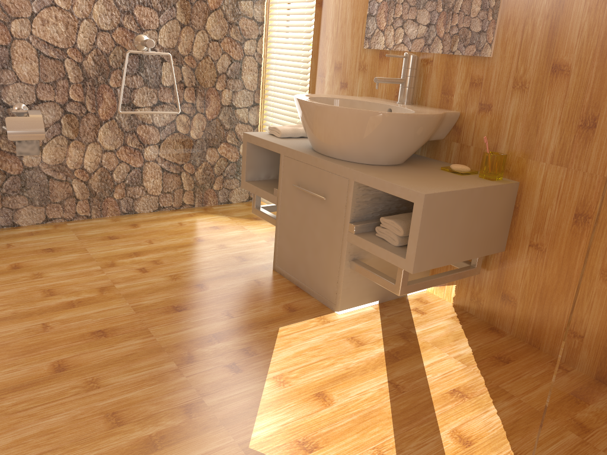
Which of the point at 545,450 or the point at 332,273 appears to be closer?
the point at 545,450

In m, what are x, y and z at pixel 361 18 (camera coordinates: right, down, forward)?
(0.27, -0.97, 2.44)

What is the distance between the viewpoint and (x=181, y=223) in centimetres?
290

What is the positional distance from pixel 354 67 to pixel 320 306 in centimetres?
117

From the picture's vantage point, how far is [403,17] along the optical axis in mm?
2220

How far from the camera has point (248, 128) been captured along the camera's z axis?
10.5ft

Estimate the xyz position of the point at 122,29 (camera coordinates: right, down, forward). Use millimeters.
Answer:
(-903, -985, 2620)

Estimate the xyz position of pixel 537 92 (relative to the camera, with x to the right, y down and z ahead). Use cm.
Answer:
(80, -46, 179)

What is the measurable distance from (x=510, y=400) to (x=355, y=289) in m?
0.68

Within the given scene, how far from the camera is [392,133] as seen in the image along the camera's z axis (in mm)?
1855

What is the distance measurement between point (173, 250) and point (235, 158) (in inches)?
35.4

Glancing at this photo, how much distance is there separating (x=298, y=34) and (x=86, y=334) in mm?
1931

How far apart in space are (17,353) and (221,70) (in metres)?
1.92

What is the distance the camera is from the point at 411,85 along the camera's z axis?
2167 millimetres

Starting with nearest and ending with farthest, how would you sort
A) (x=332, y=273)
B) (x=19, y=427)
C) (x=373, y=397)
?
(x=19, y=427), (x=373, y=397), (x=332, y=273)

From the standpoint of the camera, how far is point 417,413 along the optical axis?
150 centimetres

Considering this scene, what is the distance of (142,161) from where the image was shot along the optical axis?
2.89m

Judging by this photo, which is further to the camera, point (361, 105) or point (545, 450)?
point (361, 105)

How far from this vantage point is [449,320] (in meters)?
2.06

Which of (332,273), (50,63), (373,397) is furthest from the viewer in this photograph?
(50,63)

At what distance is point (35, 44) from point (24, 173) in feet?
2.00

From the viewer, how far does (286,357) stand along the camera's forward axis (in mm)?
1720

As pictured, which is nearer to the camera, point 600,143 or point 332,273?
point 600,143
